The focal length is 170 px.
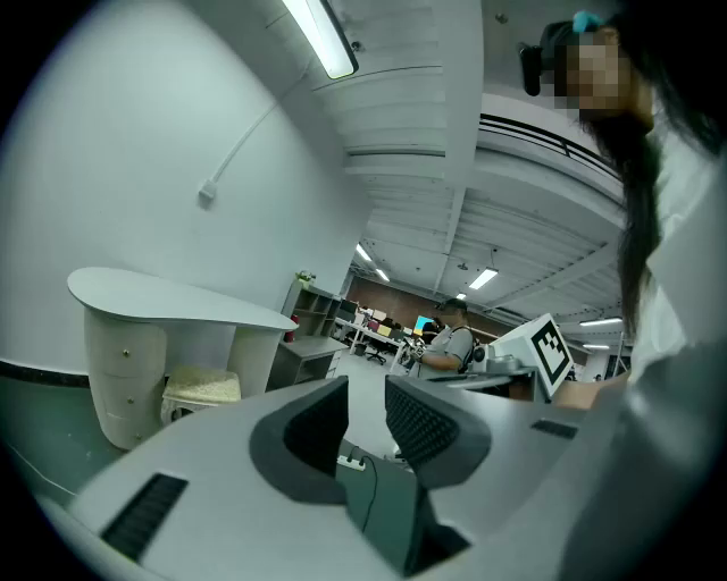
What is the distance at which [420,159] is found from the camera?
1.379 metres

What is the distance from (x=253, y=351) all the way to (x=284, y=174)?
1.310 m

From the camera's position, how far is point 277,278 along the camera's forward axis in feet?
4.717

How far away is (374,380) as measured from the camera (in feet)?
9.558

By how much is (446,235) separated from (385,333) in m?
2.461

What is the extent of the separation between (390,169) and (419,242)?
1.765 meters

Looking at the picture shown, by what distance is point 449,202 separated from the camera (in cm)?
183.6

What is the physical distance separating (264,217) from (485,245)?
2.952m

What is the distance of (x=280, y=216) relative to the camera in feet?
4.128

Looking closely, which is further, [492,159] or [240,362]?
[492,159]

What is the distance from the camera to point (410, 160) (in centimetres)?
143.2

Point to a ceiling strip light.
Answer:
(320, 38)

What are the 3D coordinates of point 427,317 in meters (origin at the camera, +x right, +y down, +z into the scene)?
(1.814, 0.786, 4.726)

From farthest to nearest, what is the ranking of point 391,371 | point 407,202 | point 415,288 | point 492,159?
point 415,288 > point 391,371 > point 407,202 > point 492,159

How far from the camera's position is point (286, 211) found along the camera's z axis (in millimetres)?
1297

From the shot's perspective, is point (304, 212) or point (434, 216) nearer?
point (304, 212)

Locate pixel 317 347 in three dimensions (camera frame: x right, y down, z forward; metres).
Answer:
(-0.504, 0.623, 1.753)

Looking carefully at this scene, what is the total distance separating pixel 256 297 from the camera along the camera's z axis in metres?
1.279
